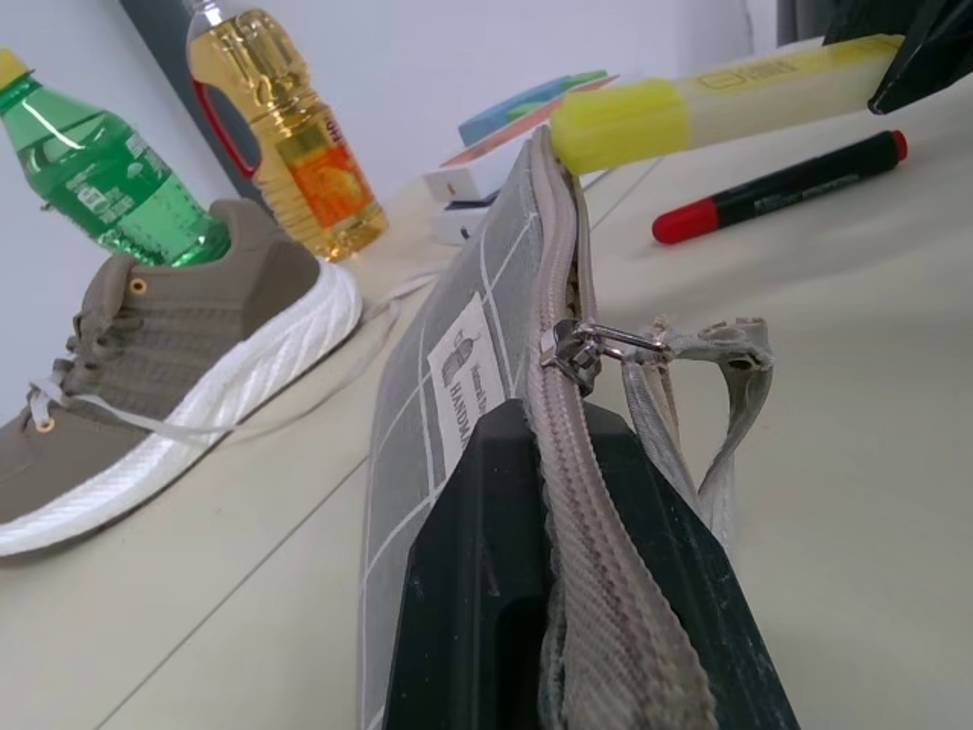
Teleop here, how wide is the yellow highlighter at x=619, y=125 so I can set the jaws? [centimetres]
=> 2.1 cm.
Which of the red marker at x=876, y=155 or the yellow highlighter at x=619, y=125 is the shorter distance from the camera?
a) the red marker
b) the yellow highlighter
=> b)
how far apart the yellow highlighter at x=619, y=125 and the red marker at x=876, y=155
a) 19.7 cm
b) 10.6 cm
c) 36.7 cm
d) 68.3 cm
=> a)
